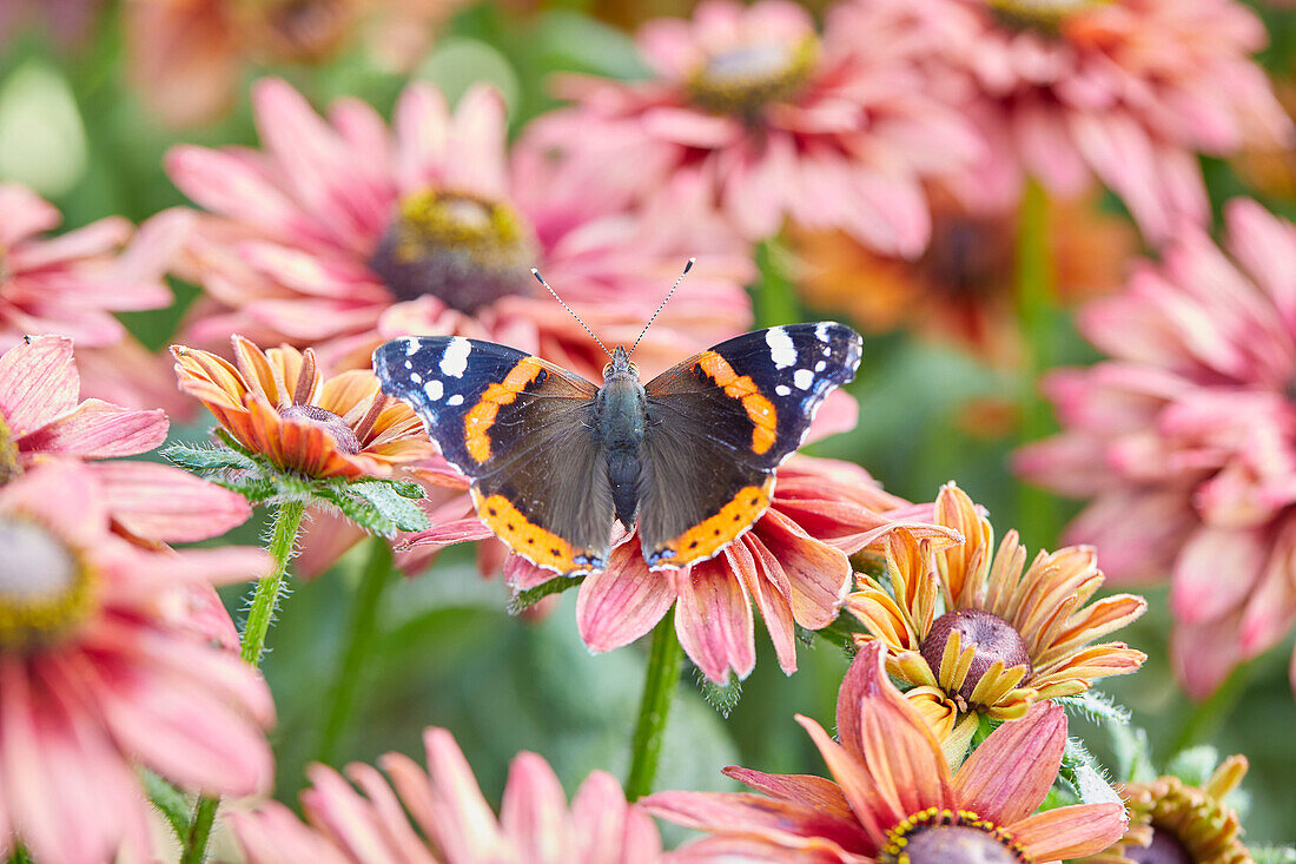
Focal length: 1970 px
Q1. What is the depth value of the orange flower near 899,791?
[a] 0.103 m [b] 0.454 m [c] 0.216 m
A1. [c]

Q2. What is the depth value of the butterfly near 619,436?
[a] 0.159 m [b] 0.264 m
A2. [b]

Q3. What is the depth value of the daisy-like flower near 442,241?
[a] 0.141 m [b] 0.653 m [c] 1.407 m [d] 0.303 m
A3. [d]

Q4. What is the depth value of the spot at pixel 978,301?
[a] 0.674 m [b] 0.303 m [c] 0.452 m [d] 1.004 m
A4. [c]

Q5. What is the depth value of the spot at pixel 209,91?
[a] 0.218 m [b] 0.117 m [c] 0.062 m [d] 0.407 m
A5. [d]

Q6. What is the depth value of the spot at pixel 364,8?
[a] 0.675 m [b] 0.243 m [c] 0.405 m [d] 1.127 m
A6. [c]

